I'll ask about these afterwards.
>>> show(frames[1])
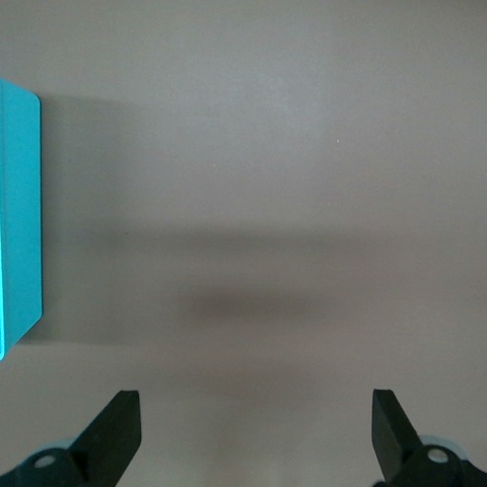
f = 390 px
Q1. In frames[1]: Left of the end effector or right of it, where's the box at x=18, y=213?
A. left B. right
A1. A. left

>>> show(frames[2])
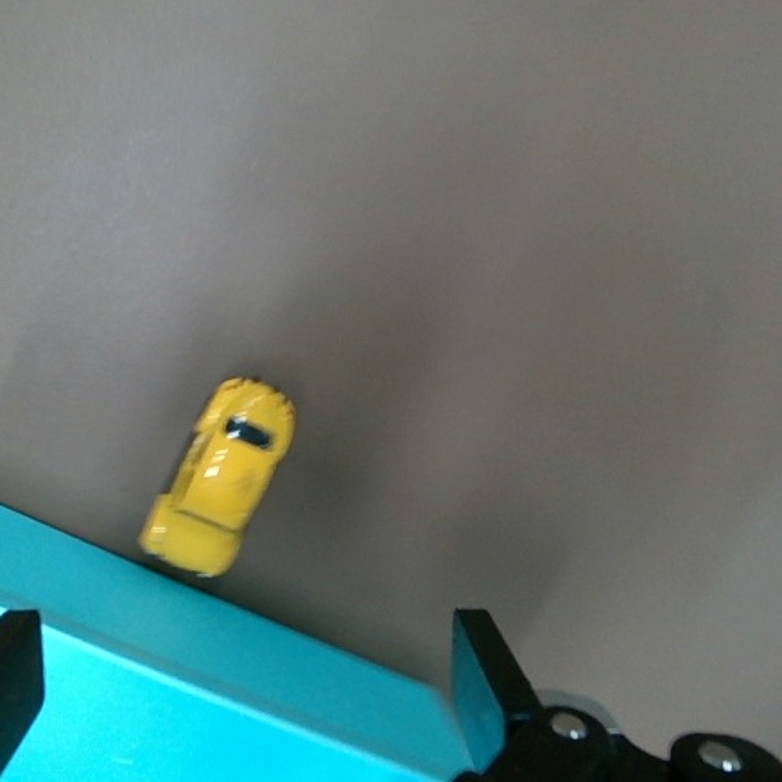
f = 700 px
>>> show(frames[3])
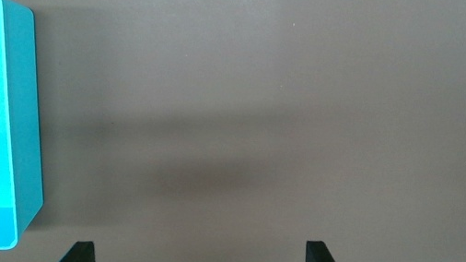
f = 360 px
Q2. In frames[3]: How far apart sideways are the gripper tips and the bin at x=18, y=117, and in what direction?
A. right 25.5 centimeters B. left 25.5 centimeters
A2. B. left 25.5 centimeters

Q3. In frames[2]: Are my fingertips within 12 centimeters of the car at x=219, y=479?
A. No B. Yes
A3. A. No

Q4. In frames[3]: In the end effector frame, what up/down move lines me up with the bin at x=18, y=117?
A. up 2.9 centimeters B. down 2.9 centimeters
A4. A. up 2.9 centimeters

